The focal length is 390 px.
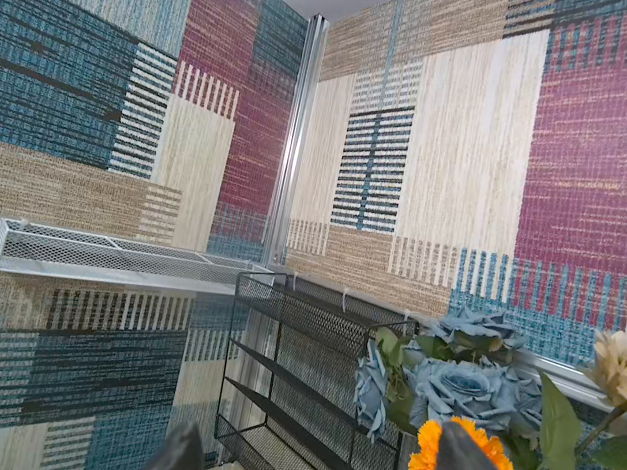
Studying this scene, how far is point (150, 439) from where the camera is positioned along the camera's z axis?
0.771 meters

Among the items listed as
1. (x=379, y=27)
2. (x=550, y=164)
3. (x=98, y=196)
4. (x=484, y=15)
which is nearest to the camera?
(x=550, y=164)

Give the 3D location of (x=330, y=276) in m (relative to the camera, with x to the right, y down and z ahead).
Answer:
(0.034, 0.077, 0.787)

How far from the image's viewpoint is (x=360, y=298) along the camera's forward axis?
0.667 m

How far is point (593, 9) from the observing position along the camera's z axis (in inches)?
19.52

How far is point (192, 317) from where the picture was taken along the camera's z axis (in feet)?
2.625

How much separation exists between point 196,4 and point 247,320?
1.995ft

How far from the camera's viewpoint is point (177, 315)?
77.7cm

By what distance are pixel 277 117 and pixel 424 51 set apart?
34.2cm

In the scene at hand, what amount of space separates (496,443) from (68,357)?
650 mm

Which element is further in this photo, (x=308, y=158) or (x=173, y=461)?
(x=308, y=158)

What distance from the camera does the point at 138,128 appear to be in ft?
2.221

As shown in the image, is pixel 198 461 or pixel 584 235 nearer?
pixel 198 461

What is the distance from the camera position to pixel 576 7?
51.0 centimetres

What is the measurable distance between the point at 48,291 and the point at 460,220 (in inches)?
25.68

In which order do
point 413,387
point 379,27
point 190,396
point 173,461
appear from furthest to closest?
1. point 190,396
2. point 379,27
3. point 413,387
4. point 173,461

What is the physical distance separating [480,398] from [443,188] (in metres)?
0.339

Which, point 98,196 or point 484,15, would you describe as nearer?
point 484,15

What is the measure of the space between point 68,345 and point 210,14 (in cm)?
60.4

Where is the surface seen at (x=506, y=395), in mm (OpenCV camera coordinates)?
(190, 148, 384)

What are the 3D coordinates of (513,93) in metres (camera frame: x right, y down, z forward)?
(0.290, -0.193, 0.558)

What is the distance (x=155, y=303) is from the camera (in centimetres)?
74.2

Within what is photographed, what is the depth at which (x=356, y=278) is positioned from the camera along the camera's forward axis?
2.409 ft
